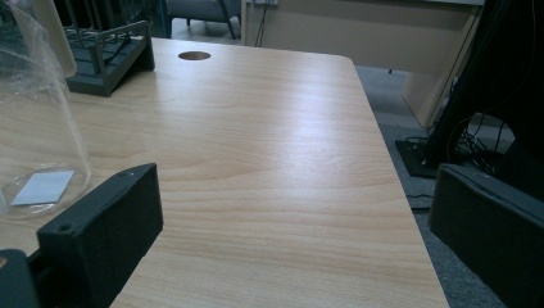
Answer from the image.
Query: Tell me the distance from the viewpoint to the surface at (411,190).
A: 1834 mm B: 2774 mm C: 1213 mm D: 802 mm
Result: C
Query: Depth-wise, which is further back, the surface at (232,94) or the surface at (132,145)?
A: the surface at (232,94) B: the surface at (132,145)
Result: A
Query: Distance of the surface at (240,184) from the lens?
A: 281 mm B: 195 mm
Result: B
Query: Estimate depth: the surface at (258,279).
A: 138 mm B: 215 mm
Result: A
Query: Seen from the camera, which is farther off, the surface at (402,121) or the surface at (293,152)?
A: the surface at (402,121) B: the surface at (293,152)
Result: A
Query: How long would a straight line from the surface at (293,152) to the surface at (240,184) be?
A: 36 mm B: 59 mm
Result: B
